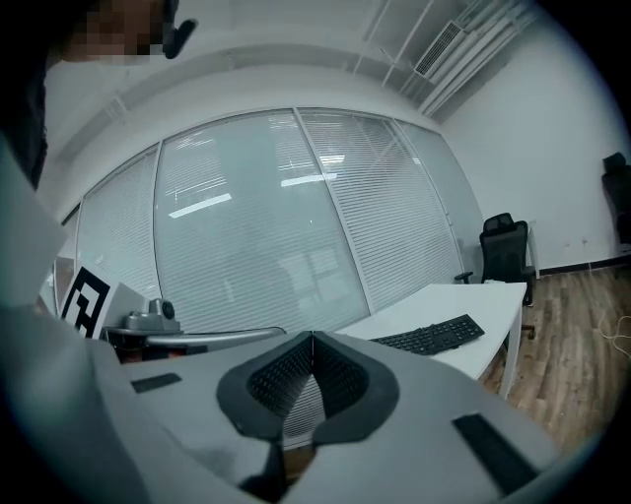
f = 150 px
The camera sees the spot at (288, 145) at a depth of 32.0 inches.
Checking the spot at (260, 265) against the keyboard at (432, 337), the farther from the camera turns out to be the spot at (260, 265).
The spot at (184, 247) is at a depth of 23.4 inches.
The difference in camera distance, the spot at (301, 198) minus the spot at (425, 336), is 15.5 inches.
